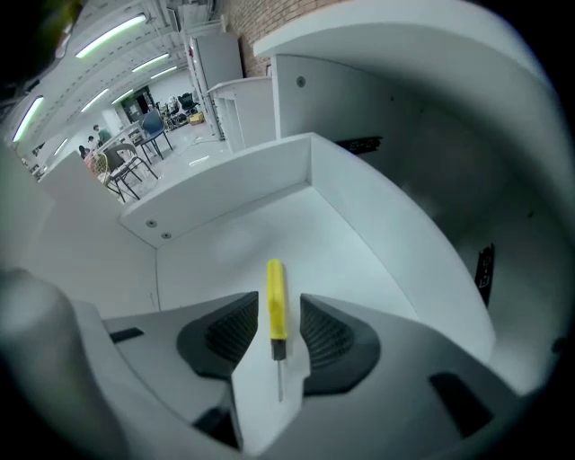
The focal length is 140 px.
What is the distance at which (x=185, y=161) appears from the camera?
148.1 cm

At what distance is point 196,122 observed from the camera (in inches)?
99.24

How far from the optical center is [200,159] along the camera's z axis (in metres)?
1.449

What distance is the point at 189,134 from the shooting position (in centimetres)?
213.8

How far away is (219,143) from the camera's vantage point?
1667 millimetres

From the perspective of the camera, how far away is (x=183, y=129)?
2443mm

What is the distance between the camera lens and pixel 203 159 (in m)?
1.441
